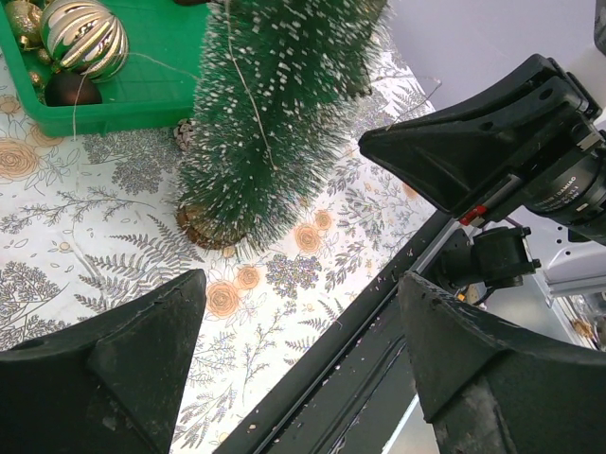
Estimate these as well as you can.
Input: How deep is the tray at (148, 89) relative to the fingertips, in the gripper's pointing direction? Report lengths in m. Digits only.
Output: 0.319
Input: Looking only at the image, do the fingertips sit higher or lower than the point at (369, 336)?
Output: higher
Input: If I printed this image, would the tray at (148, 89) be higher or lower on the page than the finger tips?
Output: higher
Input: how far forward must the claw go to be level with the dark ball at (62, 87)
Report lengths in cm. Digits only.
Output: 23.4
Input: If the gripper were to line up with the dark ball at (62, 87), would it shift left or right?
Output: left
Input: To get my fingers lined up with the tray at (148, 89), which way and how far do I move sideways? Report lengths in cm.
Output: 18.2 left
